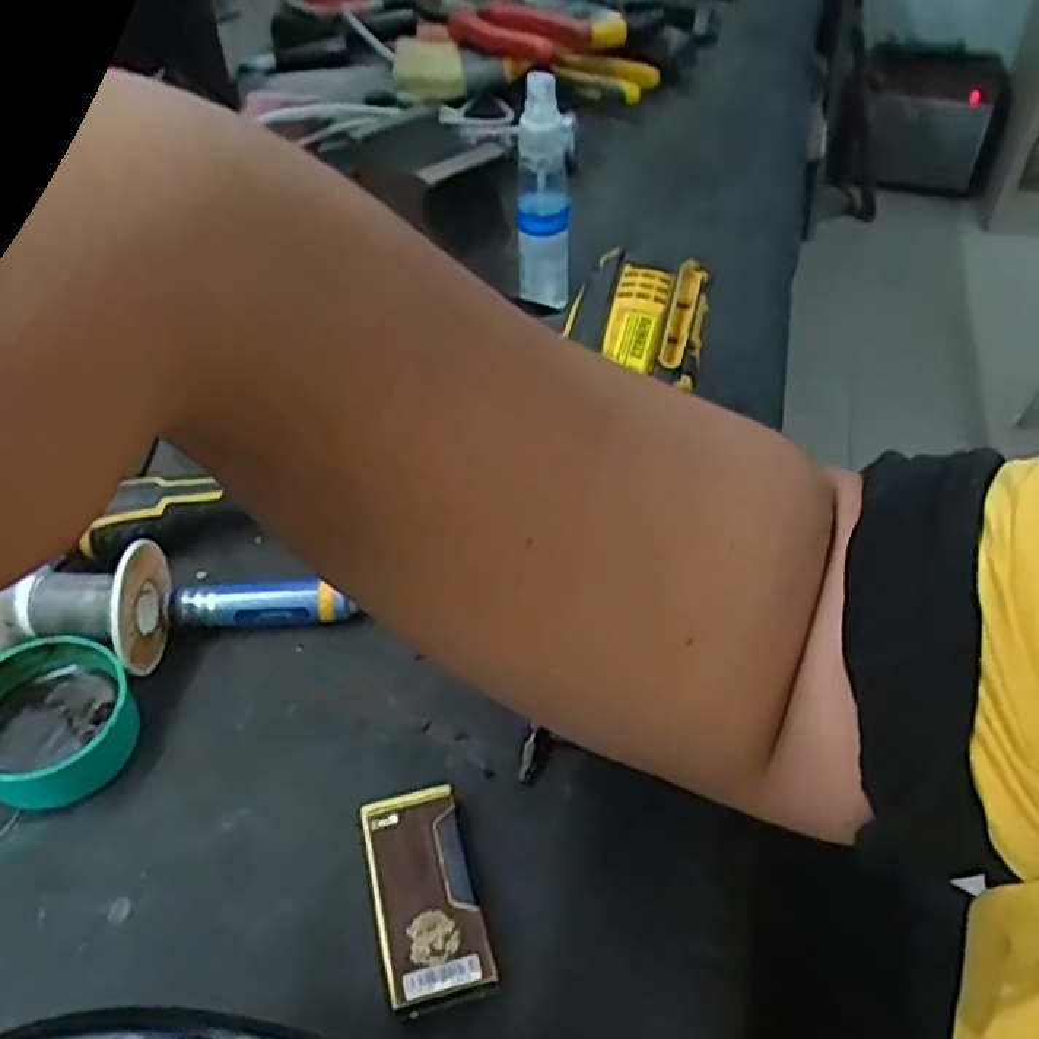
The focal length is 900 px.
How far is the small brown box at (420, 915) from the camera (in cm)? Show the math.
Opposite edges: (395, 795), (445, 1005)
Real size ≈ 7.3 cm
Apparent size = √((445 − 395)² + (1005 − 795)²) = 216 px
Distance from the camera = focal length × real size / apparent size = 900 × 7.3 / 216 = 30.4 cm
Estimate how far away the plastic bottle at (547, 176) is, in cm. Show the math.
Opposite edges: (547, 71), (540, 306)
Real size ≈ 13.2 cm
Apparent size = √((547 − 540)² + (306 − 71)²) = 235 px
Distance from the camera = focal length × real size / apparent size = 900 × 13.2 / 235 = 50.6 cm
